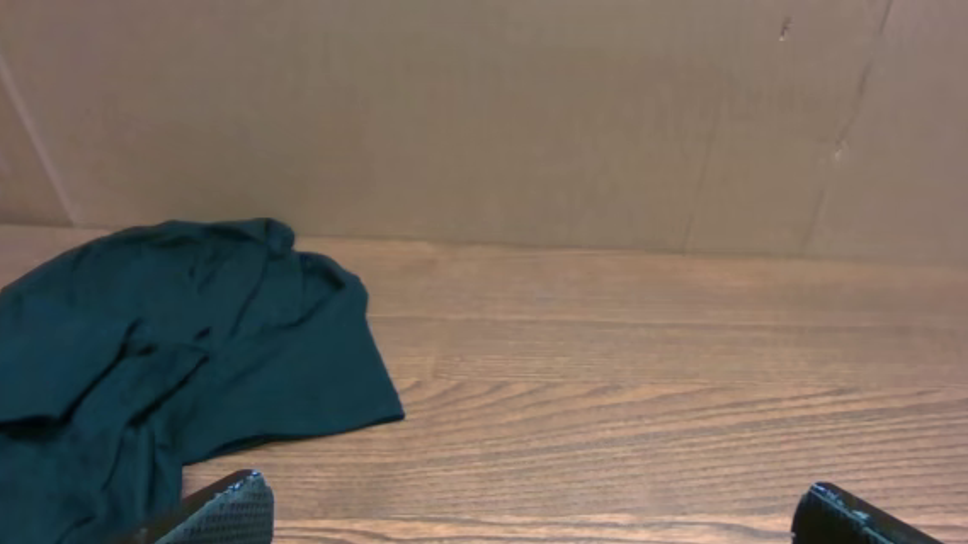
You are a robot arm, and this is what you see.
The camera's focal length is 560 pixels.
- measured fingertip distance to the black cloth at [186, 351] (cm): 36.8
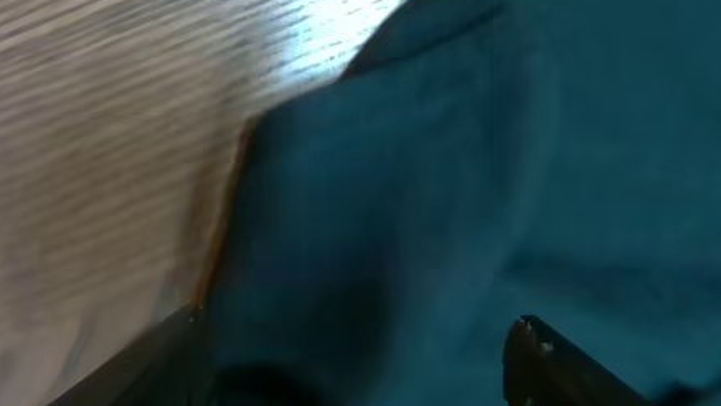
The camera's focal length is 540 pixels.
- measured fingertip distance to the dark fabric at [583, 157] (cm): 14.1
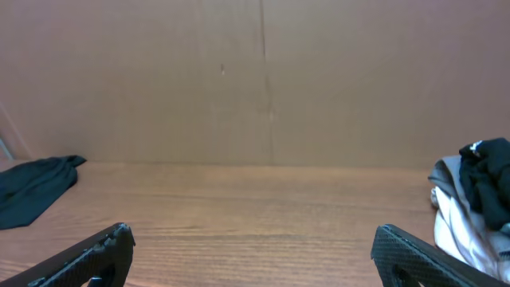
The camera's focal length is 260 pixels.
- measured fingertip distance to the black cloth at [486, 158] (cm): 38.9
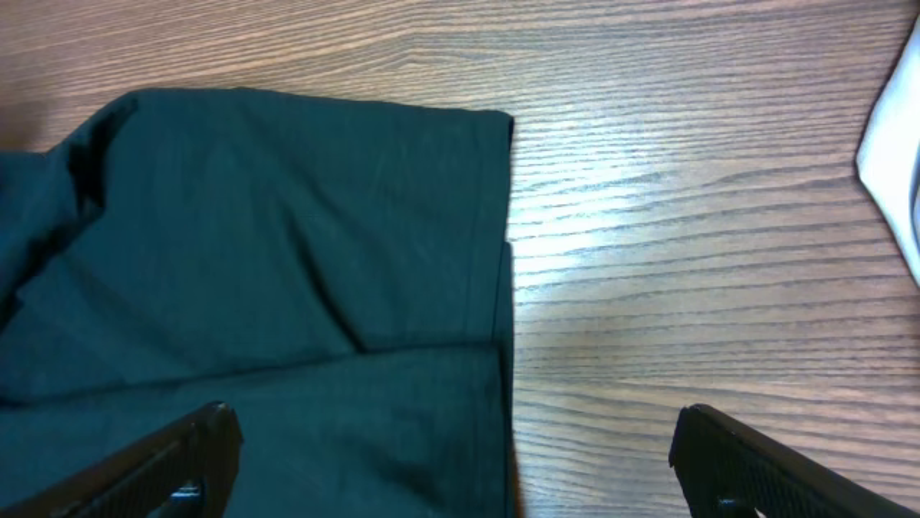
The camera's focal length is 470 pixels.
- measured fingertip distance to the cloth at [889, 150] (cm): 27.3
